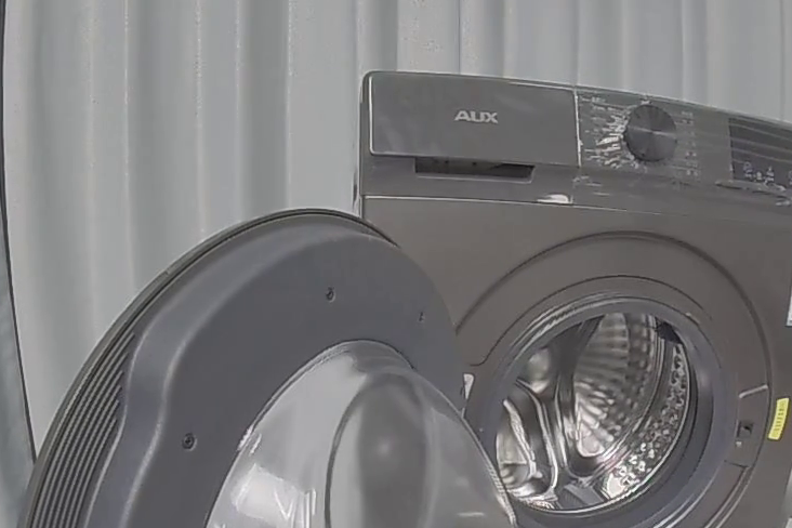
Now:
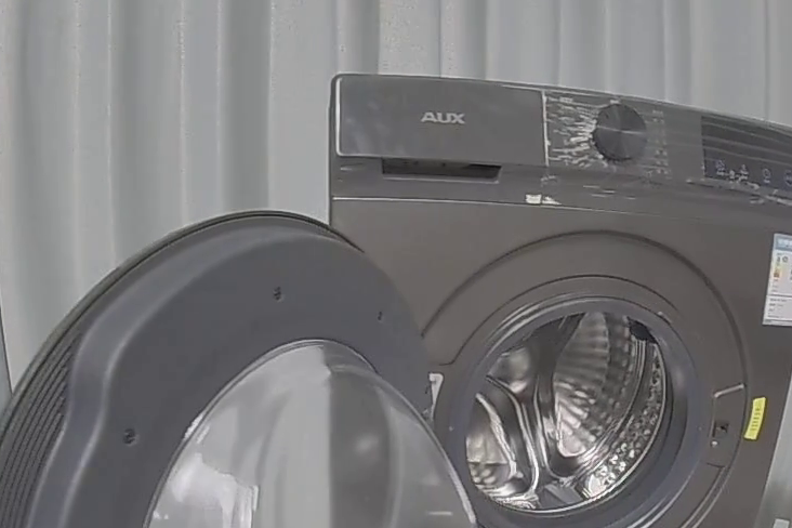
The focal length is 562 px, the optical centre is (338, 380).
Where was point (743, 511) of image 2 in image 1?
[765, 511]
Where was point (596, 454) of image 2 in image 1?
[615, 454]
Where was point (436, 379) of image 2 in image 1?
[468, 380]
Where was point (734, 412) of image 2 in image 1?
[758, 413]
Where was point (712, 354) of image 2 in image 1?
[738, 355]
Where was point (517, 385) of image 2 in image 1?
[538, 386]
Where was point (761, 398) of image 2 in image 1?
[784, 399]
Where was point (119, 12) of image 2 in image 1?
[136, 9]
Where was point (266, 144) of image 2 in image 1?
[284, 144]
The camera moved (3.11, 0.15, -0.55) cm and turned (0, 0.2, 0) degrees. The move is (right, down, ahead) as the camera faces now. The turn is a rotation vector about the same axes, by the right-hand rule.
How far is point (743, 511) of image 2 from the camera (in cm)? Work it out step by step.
Match in image 1: (765, 511)
Lens distortion: too large to triangulate
Depth ≈ 65.6 cm
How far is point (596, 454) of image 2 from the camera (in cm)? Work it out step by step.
Match in image 1: (615, 454)
Lens distortion: too large to triangulate
Depth ≈ 81.1 cm
